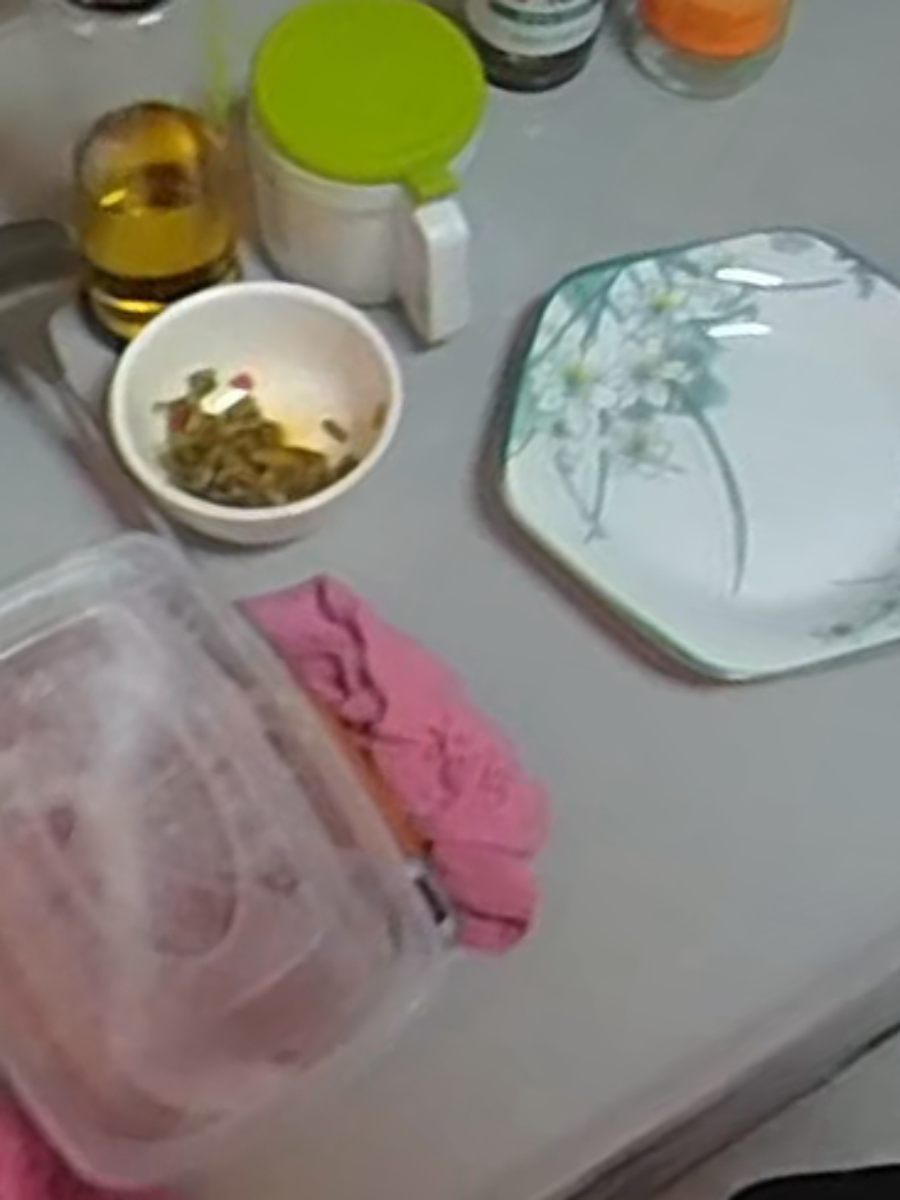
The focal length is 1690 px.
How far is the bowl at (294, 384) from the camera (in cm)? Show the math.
Endpoints: (105, 414), (402, 414)
Actual size ~ 12.1 cm
Size in the image = 402 - 105 = 297 px
Depth = focal length * actual size / size in the image = 1690 * 12.1 / 297 = 68.9 cm
